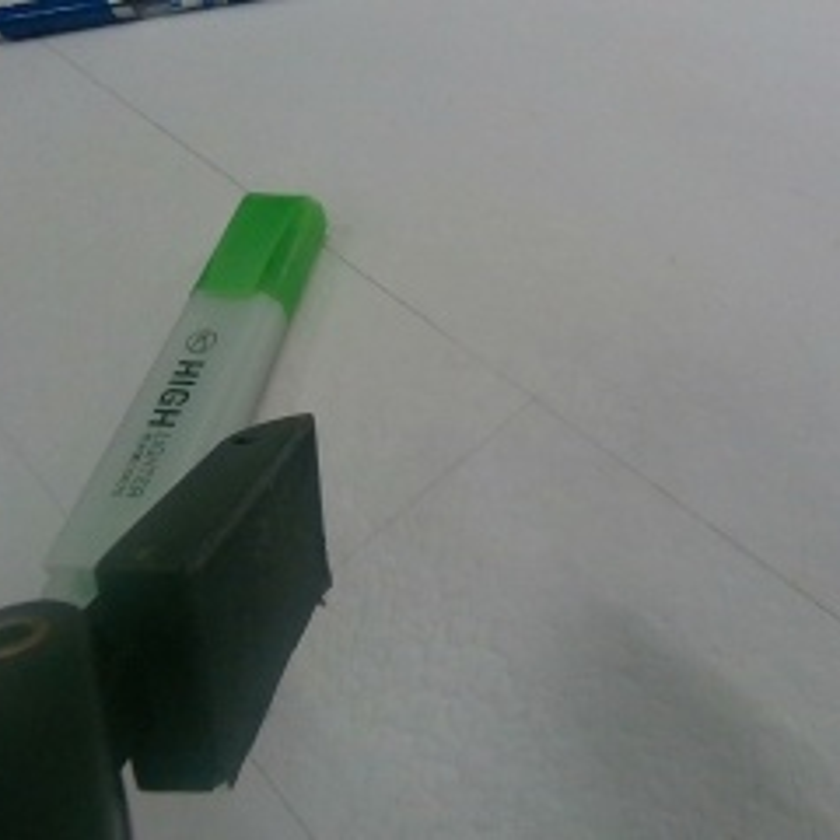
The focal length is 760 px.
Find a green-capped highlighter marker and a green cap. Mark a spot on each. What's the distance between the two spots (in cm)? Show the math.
Green-capped highlighter marker: pixel (194, 407), depth ≈ 16.2 cm
Green cap: pixel (267, 253), depth ≈ 19.2 cm
Gap in the image plane ≈ 4.0 cm
Depth gap = 19.2 - 16.2 = 3.0 cm
Distance = sqrt(gap in the image plane^2 + depth gap^2) = sqrt(4.0^2 + 3.0^2) = 5.0 cm
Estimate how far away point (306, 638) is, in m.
0.147
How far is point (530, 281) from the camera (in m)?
0.205
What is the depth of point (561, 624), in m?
0.148
